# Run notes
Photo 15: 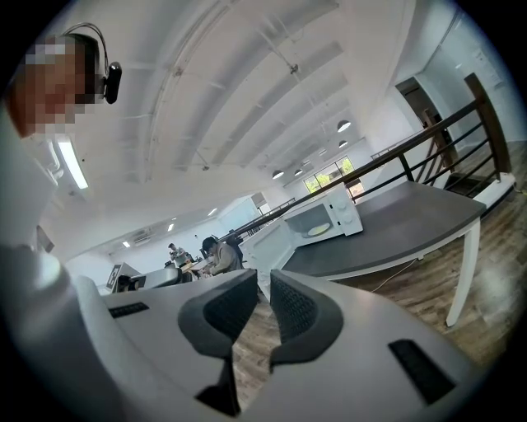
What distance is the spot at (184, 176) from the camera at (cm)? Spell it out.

Four hundred centimetres

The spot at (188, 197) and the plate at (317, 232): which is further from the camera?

The spot at (188, 197)

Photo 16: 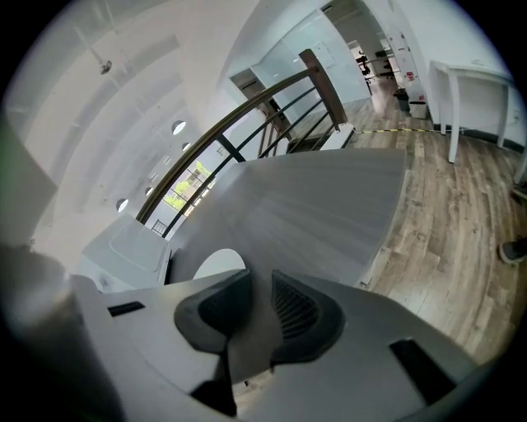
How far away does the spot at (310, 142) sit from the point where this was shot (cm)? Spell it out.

Two hundred ten centimetres

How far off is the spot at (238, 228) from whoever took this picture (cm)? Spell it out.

Twenty-five centimetres

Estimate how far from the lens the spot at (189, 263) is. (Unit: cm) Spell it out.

Thirty-one centimetres

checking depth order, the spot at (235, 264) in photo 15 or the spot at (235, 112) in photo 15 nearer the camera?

The spot at (235, 264) in photo 15

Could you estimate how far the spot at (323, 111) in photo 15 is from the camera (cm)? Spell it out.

Three hundred ninety-one centimetres

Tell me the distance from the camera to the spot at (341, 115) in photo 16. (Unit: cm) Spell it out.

One hundred thirty-four centimetres

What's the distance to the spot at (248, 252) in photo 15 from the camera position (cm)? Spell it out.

Fifty-eight centimetres

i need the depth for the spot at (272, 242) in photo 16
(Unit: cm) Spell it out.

Seventeen centimetres

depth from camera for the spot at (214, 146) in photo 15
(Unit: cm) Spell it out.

Three hundred eighty-two centimetres

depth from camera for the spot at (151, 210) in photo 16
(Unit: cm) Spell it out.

Seventy centimetres

